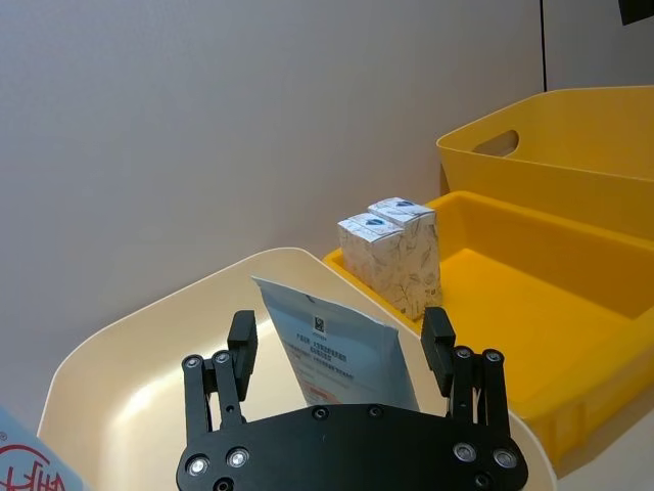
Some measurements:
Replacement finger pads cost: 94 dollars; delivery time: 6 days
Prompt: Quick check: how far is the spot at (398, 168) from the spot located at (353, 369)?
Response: Approx. 350 mm.

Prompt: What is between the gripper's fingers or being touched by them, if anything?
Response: Nothing is clearly gripped; a pale packet is just beyond the open fingers

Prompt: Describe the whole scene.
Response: A black gripper with two open fingers is in the foreground, in front of a cream-coloured bin containing a pale printed packet. To the right are yellow bins, with two white patterned boxes standing near them. A plain grey wall fills the background, and part of a light-blue item with red markings shows at the lower left.

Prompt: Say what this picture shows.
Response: A black two-fingered gripper reaches toward a pale packet in a cream bin, with yellow bins and two patterned boxes nearby.

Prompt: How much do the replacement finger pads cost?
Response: 94 dollars

